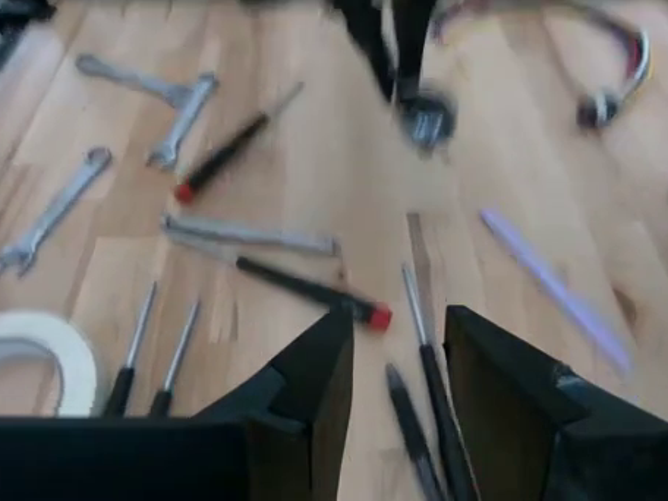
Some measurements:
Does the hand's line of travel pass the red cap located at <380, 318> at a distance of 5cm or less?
Nope.
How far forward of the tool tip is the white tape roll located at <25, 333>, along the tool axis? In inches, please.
5.4in forward.
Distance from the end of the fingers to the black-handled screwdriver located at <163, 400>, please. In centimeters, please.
It measures 20.5cm.
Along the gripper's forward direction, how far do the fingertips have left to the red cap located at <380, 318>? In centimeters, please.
15.7cm in the pointing direction.
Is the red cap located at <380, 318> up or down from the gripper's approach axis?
Move the gripper down.
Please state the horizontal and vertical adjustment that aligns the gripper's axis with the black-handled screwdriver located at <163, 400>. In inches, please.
Move the gripper 4.6in left and 4.7in down.
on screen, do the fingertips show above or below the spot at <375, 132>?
The fingertips appear below the spot at <375, 132> in the shot.
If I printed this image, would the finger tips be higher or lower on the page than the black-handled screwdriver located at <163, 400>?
The finger tips are higher in the image.
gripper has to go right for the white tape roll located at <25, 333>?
Nope.
